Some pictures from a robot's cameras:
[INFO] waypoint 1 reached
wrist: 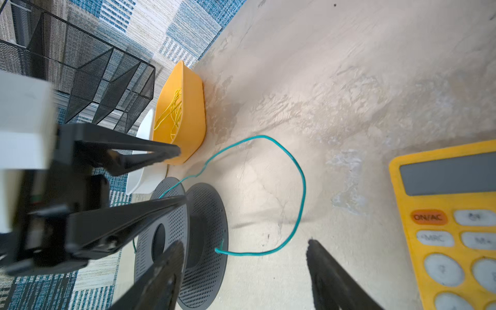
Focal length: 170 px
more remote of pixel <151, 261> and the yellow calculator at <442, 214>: Pixel <151, 261>
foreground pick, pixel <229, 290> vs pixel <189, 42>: Pixel <229, 290>
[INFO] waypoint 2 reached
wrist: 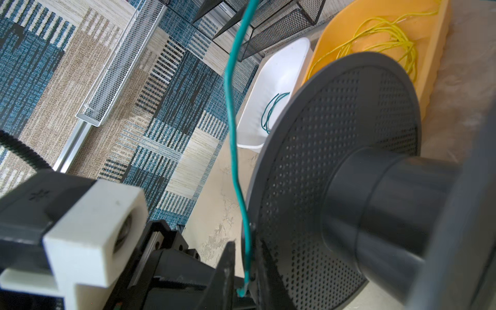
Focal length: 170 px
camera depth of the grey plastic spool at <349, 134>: 11.6 centimeters
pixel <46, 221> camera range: 6.4 centimeters
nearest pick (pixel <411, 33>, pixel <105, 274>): Pixel <105, 274>
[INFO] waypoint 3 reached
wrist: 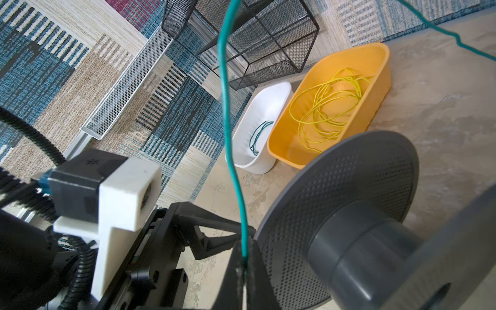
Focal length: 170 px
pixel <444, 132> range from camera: 23.0 centimeters
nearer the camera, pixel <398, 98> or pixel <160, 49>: Pixel <398, 98>
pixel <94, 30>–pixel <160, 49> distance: 18.4 centimeters
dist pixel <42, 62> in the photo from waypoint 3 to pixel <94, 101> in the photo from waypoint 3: 13.7 centimeters
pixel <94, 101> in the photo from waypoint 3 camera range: 54.8 centimeters
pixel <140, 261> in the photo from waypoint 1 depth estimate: 30.3 centimeters
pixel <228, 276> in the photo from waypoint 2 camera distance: 6.9 centimeters
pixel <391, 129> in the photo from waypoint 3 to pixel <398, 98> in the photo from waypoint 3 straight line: 6.0 centimeters
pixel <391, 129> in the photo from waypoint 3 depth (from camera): 27.8 centimeters
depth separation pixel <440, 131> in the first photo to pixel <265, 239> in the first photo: 8.4 centimeters
